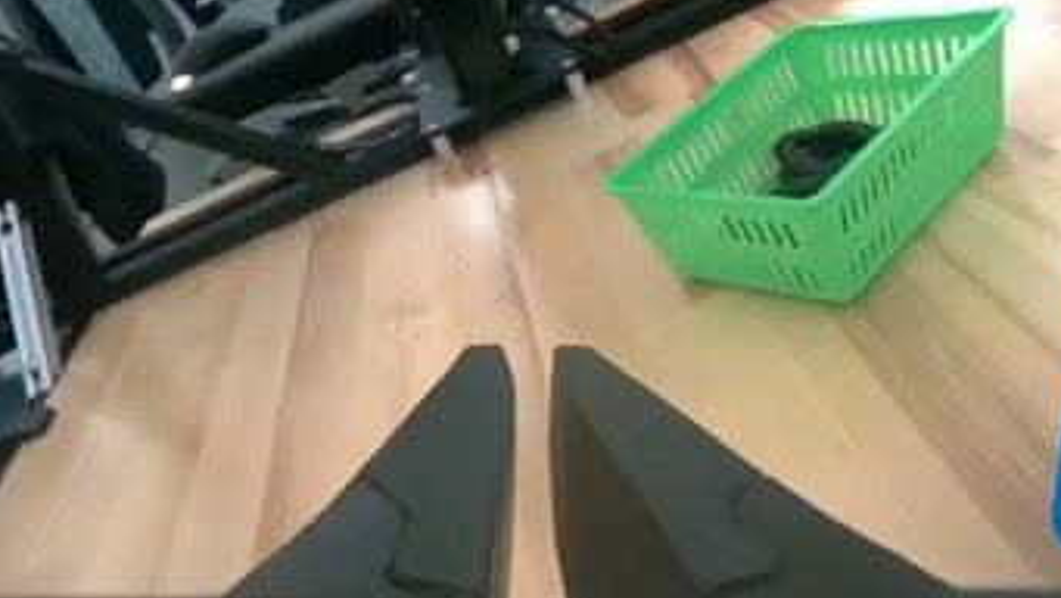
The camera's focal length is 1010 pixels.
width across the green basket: 0.173 meters
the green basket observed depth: 0.401 meters
